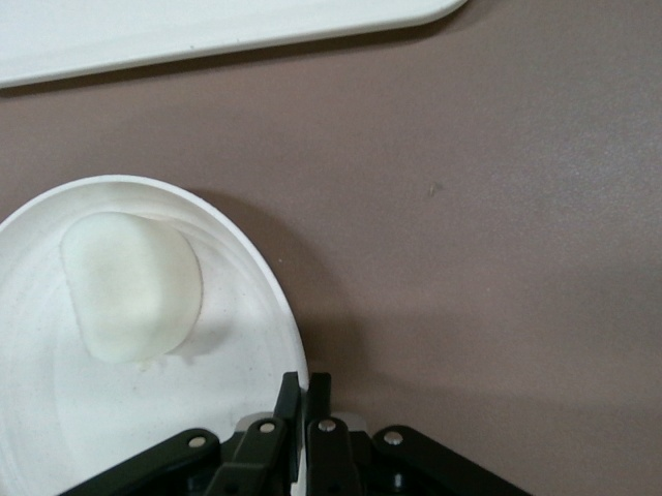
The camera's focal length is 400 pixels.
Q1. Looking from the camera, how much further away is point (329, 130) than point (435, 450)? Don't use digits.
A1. seven centimetres

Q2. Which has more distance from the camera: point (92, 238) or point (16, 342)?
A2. point (16, 342)

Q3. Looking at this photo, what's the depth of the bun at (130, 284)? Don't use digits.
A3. sixteen centimetres

